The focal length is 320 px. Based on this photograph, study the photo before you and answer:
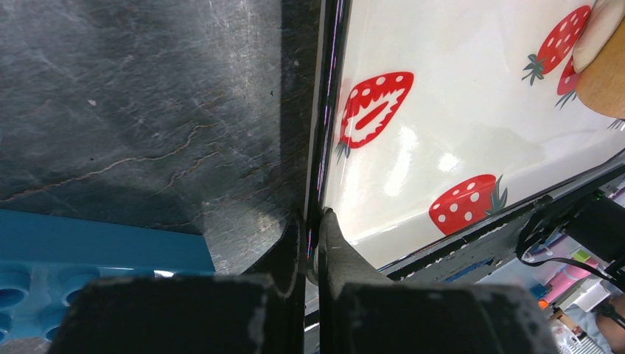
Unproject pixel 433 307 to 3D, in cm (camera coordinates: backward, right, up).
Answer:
(-3.2, 1.2, -1.3)

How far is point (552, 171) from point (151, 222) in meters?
0.318

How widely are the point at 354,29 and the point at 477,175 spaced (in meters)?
0.154

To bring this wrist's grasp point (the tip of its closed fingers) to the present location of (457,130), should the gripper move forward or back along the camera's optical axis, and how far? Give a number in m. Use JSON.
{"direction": "forward", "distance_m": 0.021}

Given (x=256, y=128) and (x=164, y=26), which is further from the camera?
(x=256, y=128)

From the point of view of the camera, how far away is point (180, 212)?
11.6 cm

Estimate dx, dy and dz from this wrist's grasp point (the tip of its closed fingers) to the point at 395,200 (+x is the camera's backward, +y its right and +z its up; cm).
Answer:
(-3.3, 4.6, 0.6)

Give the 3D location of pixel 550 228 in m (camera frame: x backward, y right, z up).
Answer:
(-0.384, 0.282, -0.061)

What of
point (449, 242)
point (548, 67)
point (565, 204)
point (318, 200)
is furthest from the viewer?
point (565, 204)

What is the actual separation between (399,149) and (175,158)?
0.329 feet

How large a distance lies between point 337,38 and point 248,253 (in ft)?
0.333

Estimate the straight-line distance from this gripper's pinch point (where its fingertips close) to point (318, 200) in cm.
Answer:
1.5

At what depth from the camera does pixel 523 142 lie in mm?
218

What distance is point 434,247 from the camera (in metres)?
0.261

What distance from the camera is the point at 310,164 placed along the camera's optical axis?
13.0cm

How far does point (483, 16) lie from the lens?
12.7cm

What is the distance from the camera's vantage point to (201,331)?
30 mm

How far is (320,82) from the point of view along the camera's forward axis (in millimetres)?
108

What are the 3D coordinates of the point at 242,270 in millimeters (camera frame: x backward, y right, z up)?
(-155, -37, -44)

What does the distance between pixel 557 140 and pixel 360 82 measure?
8.38 inches

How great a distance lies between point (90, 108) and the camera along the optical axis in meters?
0.082

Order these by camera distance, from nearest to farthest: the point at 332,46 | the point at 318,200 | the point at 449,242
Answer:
the point at 332,46
the point at 318,200
the point at 449,242

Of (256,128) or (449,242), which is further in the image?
(449,242)

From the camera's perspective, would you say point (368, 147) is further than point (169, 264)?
Yes

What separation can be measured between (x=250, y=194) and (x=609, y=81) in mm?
214

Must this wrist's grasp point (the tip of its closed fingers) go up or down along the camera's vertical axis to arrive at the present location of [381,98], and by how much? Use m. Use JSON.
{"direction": "up", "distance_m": 0.050}

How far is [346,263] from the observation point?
0.086 metres
